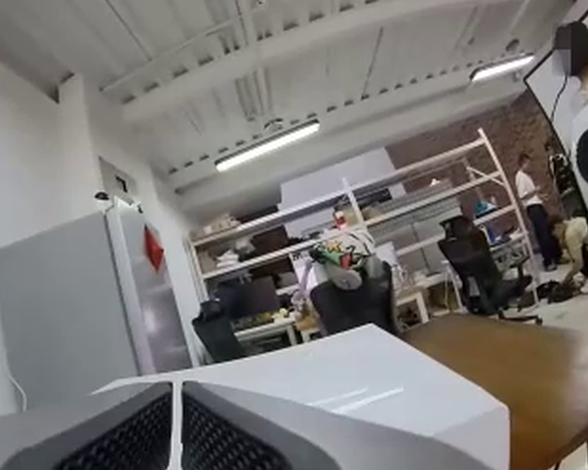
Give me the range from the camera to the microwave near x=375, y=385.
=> 9.3 in
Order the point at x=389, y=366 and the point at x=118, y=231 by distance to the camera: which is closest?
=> the point at x=389, y=366
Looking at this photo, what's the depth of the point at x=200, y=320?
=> 92.0 in
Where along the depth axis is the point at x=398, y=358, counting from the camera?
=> 11.2 in
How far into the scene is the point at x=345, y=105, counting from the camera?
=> 149.9 in
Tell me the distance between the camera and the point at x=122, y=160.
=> 69.7 in
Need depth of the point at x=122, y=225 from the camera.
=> 30.4 in
